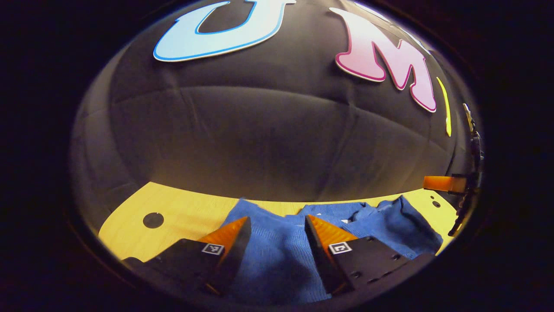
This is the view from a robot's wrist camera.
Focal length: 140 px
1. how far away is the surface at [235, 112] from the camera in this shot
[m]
0.189
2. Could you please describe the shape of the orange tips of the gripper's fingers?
The orange fingertips are roughly triangular and taper to a point.
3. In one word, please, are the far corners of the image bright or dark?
Dark
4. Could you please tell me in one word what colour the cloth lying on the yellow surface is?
Blue
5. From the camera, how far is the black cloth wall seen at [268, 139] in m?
0.212
